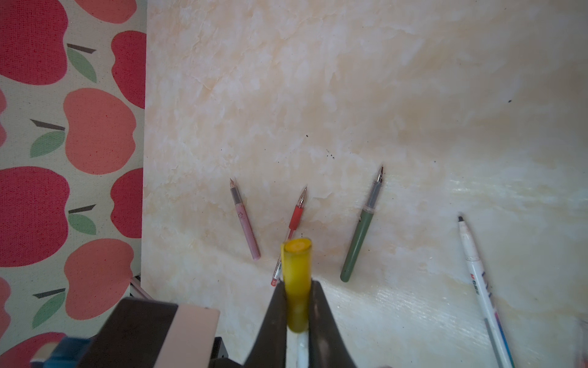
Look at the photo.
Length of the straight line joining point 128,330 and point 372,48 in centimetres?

26.9

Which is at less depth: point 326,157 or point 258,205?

point 326,157

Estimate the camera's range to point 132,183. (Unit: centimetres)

55.7

